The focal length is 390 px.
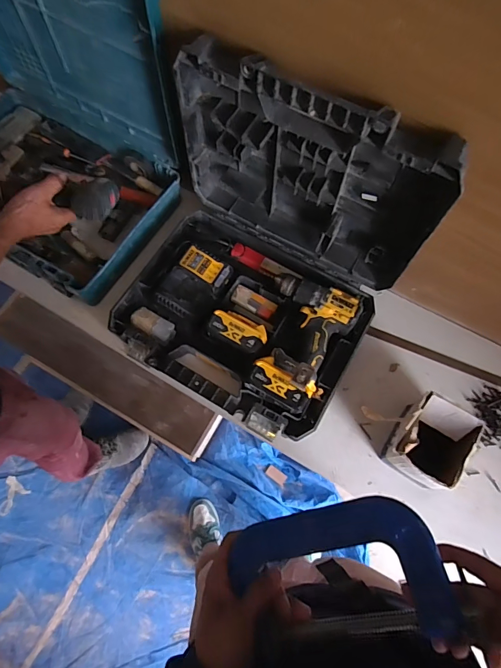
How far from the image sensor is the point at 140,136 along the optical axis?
0.839 metres

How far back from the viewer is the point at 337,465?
709 millimetres

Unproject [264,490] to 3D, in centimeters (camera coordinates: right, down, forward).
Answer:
(5.0, 54.5, 135.9)

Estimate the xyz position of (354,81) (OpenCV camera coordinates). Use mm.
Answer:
(137, -335, 517)

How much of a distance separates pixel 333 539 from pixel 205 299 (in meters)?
0.507

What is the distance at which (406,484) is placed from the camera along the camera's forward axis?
70.9 centimetres

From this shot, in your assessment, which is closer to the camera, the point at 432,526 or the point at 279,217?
the point at 432,526

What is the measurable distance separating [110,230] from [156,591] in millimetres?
1166

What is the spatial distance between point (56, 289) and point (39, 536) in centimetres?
100.2

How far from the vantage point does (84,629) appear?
126.9cm

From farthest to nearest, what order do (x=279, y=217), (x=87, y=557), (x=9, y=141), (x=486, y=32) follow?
(x=87, y=557) → (x=9, y=141) → (x=279, y=217) → (x=486, y=32)

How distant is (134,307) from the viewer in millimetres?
782

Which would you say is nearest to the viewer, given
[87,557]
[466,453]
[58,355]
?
[466,453]

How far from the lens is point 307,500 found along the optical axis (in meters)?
1.356

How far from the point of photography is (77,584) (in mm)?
1312

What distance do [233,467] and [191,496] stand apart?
0.179 m

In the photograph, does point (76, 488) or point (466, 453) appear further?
point (76, 488)

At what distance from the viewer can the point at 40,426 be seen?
83.1 cm

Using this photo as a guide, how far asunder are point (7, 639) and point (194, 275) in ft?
4.539

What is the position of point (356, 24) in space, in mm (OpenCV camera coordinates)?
(125, -366, 461)

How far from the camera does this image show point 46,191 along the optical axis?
654 millimetres

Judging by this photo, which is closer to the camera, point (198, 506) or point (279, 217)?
point (279, 217)

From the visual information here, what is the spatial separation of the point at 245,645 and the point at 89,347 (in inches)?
34.36
